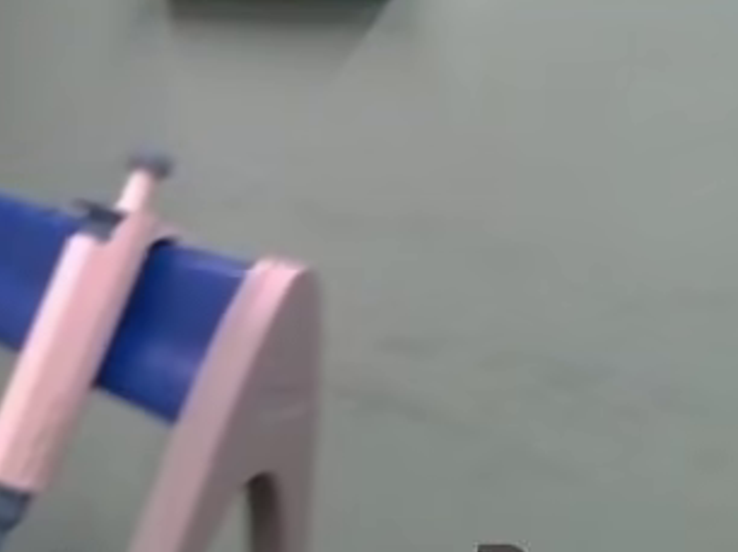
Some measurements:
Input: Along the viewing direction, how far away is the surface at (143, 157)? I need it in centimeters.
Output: It's roughly 38.6 centimeters from the lens.
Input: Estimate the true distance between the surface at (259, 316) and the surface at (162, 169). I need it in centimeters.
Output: 8.6 centimeters or so.
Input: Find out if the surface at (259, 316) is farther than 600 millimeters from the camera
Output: No.
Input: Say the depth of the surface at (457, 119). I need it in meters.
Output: 0.762 meters.
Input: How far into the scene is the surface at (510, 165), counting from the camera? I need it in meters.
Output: 0.739 meters, roughly.
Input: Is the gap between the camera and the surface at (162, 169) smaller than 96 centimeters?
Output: Yes.
